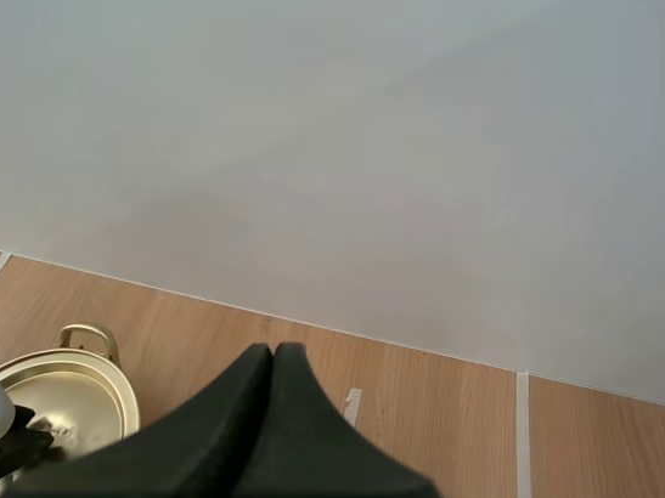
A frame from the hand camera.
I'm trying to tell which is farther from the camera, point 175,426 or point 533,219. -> Point 533,219.
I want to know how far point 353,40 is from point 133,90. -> Approx. 16.4 centimetres.
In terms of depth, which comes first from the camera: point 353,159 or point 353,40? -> Point 353,40.
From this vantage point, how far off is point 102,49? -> Approx. 30.1 centimetres.
